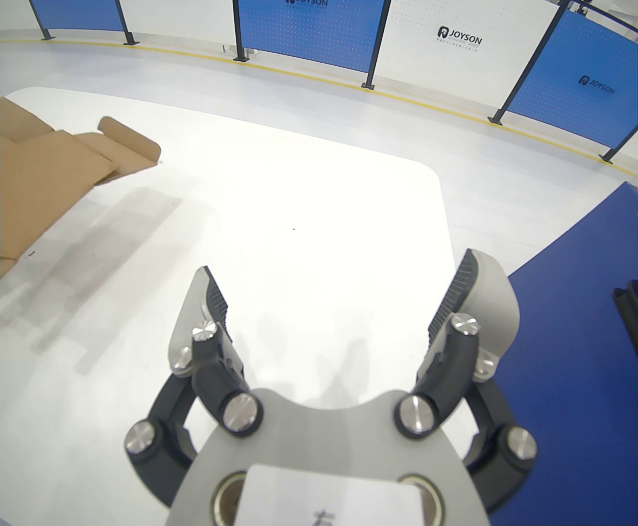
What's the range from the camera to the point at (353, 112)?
226.2 centimeters.
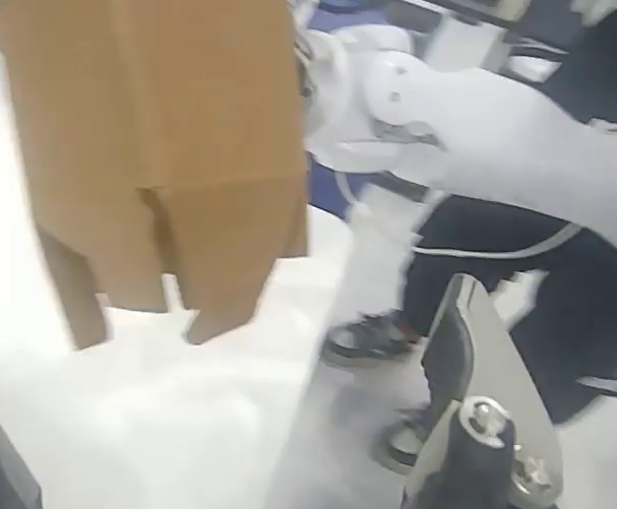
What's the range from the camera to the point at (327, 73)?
33.9 centimeters.
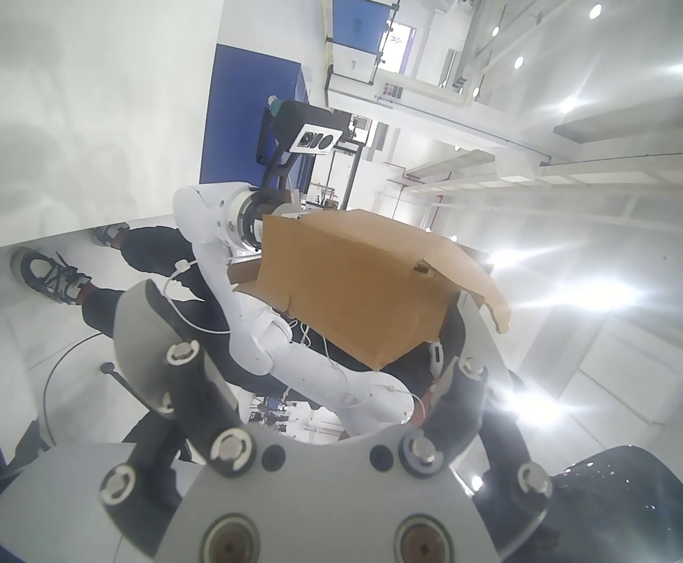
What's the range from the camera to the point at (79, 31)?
23.7 centimeters.
